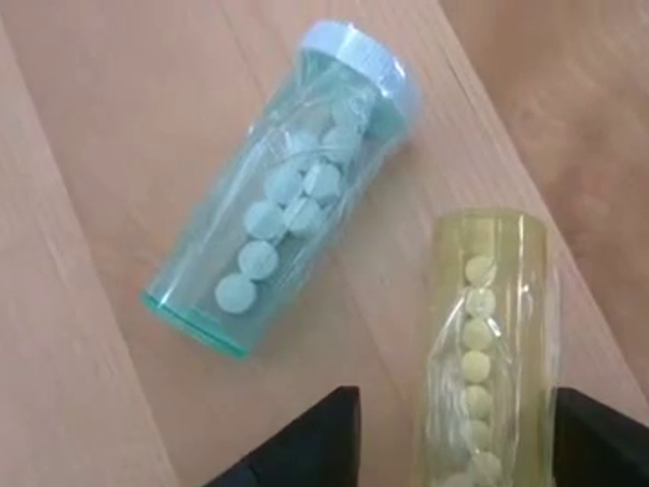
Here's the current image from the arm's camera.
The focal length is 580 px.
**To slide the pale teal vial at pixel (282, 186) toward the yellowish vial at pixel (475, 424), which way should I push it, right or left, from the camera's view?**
right

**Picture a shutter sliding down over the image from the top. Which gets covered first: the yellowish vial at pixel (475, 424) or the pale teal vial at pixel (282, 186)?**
the pale teal vial

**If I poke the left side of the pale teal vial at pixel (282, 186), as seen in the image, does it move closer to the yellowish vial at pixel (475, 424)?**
yes

